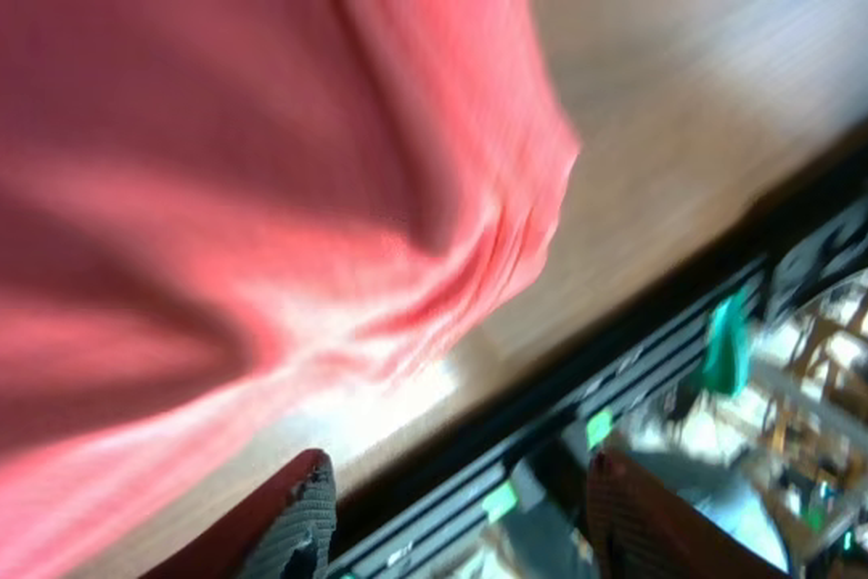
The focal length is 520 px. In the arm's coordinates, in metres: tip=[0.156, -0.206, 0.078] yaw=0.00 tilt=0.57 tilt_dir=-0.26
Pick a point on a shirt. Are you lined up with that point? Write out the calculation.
Shirt: pixel (217, 209)
Going straight down, the gripper lands at: (307, 264)
Offset right in the image ≈ -0.019 m
Offset up in the image ≈ 0.022 m
Image right, in the arm's axes = (cos(yaw), sin(yaw)) = (cos(0.00), sin(0.00)) = (1.000, 0.000)
Image up, in the arm's axes = (-sin(yaw), cos(yaw)) = (0.000, 1.000)
Move = offset right × image right + offset up × image up = -0.019 × (1.000, 0.000) + 0.022 × (0.000, 1.000) = (-0.019, 0.022) m
New position = tip + move = (0.156, -0.206) + (-0.019, 0.022) = (0.137, -0.184) m
Length of the move = √((-0.019)² + 0.022²) = 0.029 m
Lined up (within 0.02 m)? 0.029 ≥ 0.02, so no
